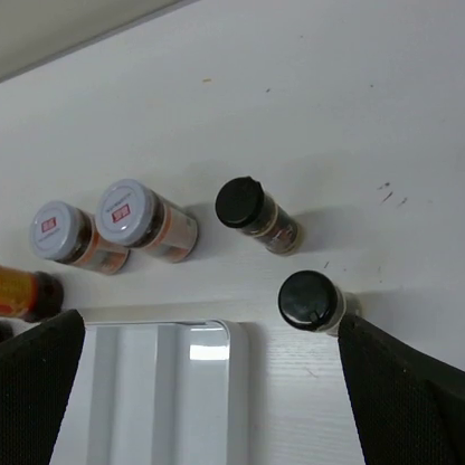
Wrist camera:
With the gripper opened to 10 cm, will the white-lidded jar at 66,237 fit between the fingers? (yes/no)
Yes.

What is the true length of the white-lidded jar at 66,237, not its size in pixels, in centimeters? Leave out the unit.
10

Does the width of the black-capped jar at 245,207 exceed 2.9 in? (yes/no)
No.

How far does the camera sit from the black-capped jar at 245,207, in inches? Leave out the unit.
13

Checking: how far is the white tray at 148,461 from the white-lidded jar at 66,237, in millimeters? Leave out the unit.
237

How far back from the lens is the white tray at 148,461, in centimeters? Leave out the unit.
44

